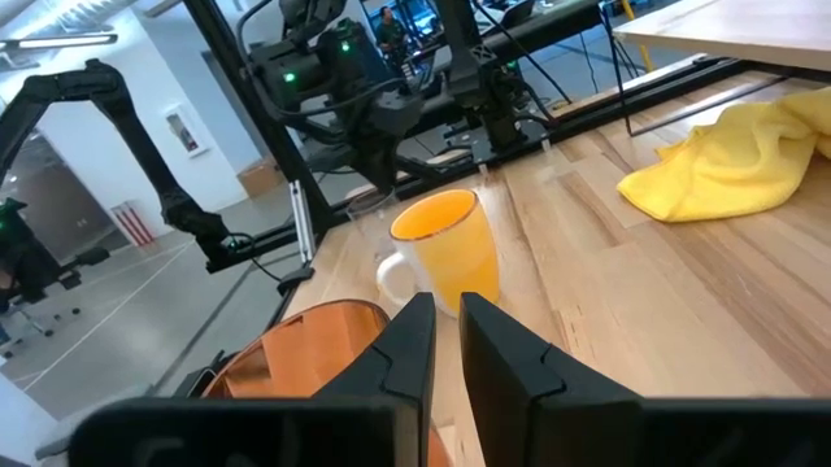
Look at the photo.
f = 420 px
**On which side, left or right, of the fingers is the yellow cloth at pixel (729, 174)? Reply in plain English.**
Right, I think.

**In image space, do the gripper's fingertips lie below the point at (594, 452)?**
No.

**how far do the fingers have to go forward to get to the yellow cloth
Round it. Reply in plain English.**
30 cm ahead.

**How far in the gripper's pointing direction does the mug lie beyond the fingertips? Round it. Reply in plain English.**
Something like 23 cm.

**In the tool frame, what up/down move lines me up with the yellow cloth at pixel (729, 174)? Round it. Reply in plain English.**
Move 3 cm down.

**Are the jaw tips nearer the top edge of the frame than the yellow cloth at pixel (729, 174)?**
No.

